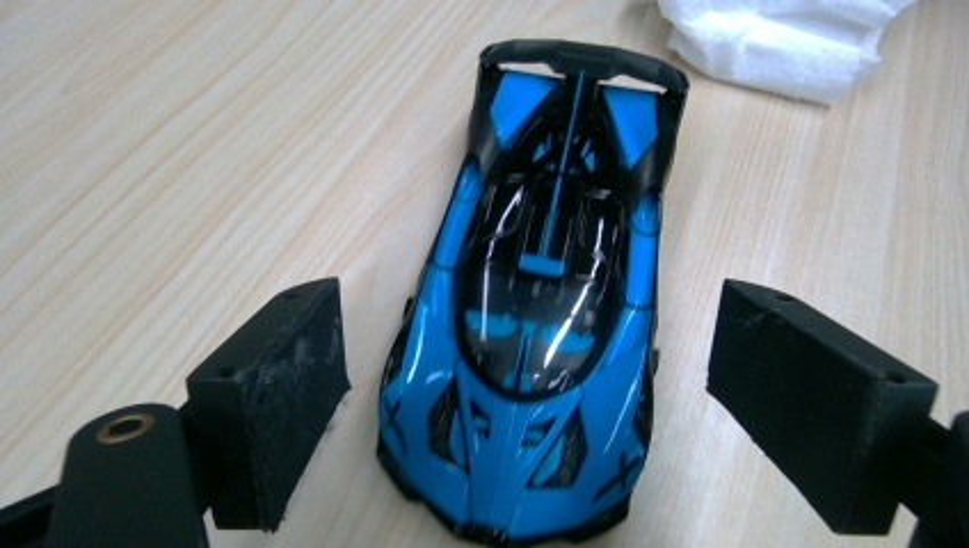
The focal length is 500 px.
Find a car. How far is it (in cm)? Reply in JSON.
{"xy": [515, 405], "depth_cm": 12.2}
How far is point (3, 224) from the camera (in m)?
0.177
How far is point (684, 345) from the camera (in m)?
0.152
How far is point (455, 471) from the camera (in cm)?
12.0
